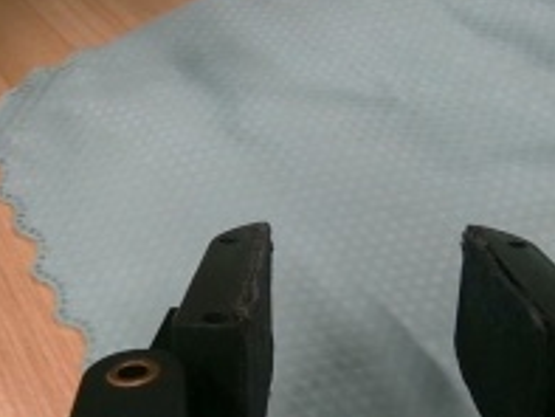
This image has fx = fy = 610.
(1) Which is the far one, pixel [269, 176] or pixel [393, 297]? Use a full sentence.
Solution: Ranking pixel [269, 176] and pixel [393, 297] by depth, the farther comes out as pixel [269, 176].
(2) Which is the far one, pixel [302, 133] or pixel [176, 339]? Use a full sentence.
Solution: Ranking pixel [302, 133] and pixel [176, 339] by depth, the farther comes out as pixel [302, 133].
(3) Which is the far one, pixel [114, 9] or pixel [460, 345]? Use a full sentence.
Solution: Ranking pixel [114, 9] and pixel [460, 345] by depth, the farther comes out as pixel [114, 9].
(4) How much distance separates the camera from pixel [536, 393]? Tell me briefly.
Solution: The scene depth at pixel [536, 393] is 68 millimeters.
